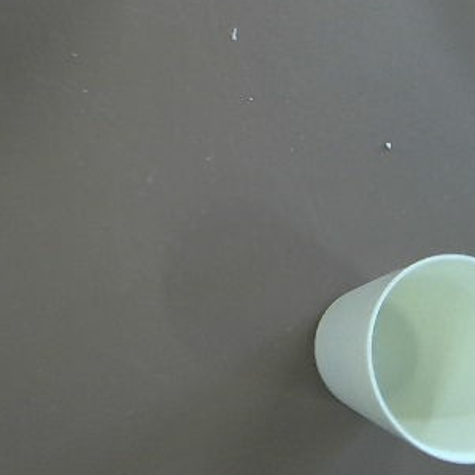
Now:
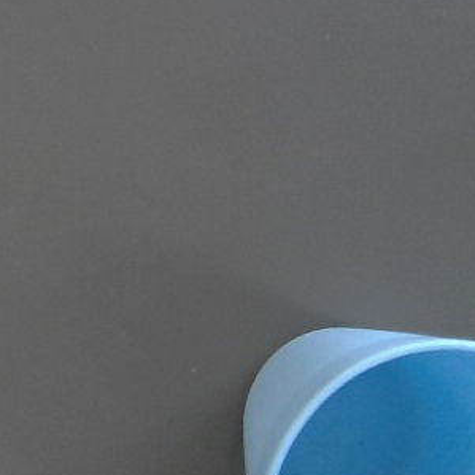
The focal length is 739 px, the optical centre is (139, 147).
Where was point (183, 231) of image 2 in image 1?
out of view
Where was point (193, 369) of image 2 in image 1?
out of view
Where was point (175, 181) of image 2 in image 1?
out of view
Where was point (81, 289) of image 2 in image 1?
out of view
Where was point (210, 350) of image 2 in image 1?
out of view
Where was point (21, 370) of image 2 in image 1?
out of view
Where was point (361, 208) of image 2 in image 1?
out of view
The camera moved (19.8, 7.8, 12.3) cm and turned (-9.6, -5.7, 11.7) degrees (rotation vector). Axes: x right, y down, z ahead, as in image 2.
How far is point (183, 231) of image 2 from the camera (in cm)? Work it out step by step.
Same point in image 1: out of view, so can't triangulate
Estimated depth ≈ 22.9 cm
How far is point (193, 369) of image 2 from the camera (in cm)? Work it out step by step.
Same point in image 1: out of view, so can't triangulate
Estimated depth ≈ 22.6 cm
